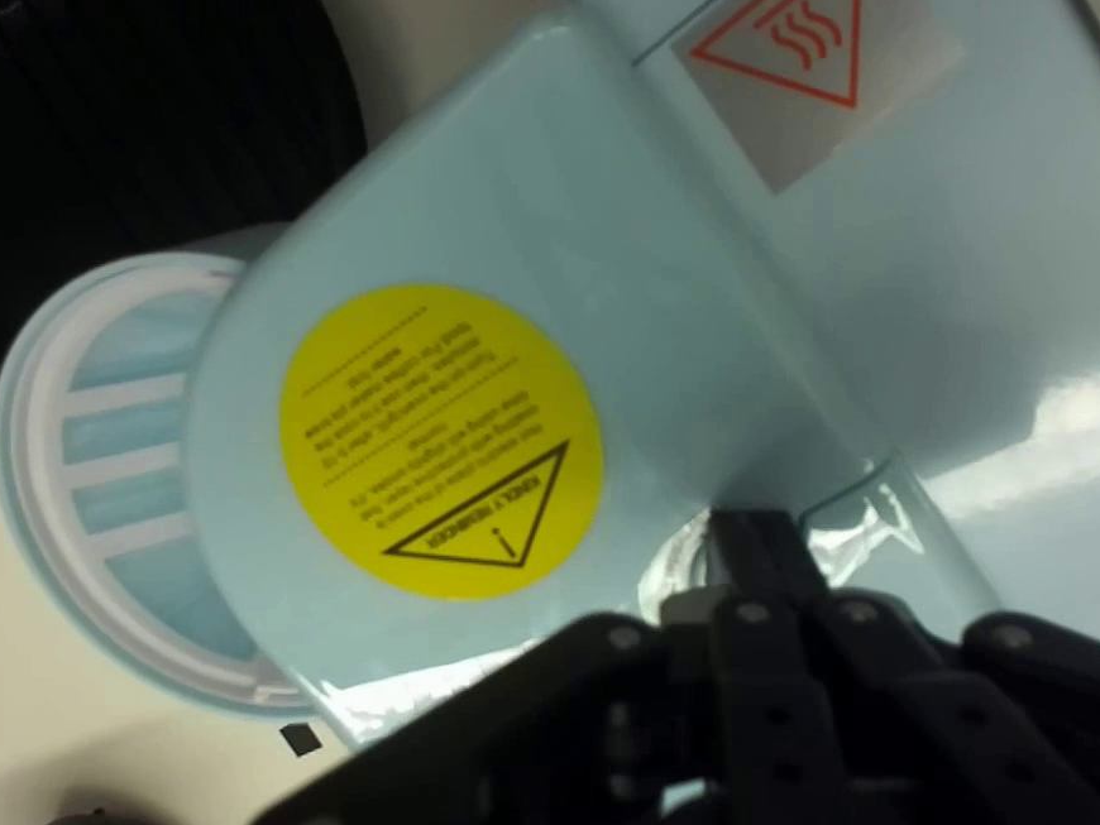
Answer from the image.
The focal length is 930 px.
Planning a pinch grasp: is the round yellow sticker narrower than the 0.04 meters finger gap? -> no
Compute the depth of the round yellow sticker in camera coordinates. A rough figure will do. -> 0.18 meters
